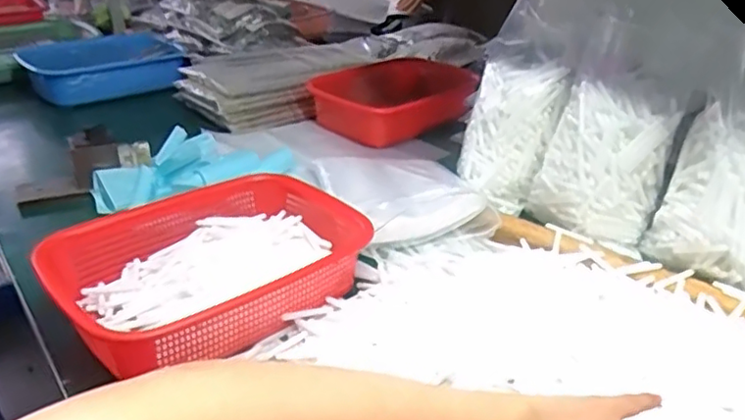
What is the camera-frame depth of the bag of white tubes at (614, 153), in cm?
70.9
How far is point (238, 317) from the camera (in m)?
0.595
